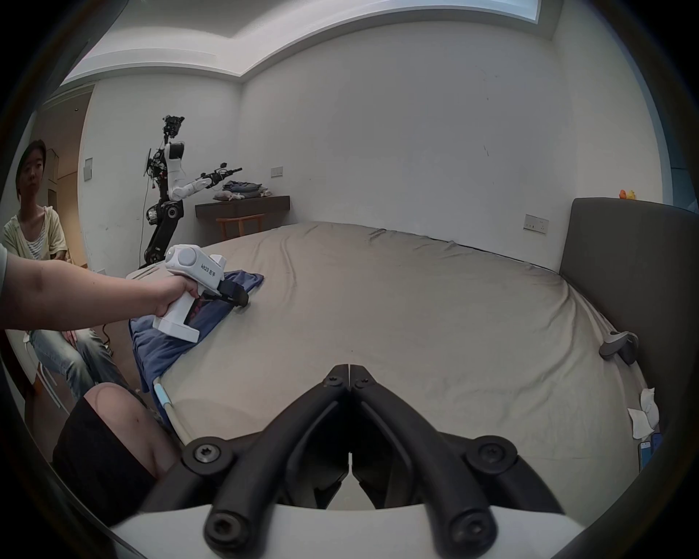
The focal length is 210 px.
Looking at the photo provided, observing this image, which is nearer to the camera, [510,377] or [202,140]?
[510,377]

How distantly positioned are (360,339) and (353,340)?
0.015m

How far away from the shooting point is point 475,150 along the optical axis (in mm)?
968

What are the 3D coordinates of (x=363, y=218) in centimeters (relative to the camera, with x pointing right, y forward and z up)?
(10.7, 153.0, 47.1)

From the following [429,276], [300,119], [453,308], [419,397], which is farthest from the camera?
[300,119]

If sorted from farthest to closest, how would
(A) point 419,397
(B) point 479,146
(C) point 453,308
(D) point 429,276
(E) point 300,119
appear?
(E) point 300,119 > (B) point 479,146 > (D) point 429,276 > (C) point 453,308 > (A) point 419,397

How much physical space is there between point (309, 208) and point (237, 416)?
1.754m

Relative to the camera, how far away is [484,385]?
0.272 m

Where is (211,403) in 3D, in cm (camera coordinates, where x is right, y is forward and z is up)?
(-20.7, 22.9, -18.5)

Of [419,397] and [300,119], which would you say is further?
[300,119]

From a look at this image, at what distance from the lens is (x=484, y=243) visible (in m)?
1.148

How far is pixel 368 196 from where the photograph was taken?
4.753ft

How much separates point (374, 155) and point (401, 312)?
50.18 inches

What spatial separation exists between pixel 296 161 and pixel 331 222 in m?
0.677

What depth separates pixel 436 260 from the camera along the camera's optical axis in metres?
0.884

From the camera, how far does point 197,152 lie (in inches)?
61.40

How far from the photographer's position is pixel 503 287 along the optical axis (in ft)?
2.091

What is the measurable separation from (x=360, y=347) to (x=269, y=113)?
7.761 feet

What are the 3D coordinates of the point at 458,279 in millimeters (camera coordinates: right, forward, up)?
(398, 691, 2)

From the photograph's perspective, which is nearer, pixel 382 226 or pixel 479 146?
pixel 479 146

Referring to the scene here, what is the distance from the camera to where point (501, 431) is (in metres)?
0.187

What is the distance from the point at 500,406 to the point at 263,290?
61.5 cm

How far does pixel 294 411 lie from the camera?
0.067m
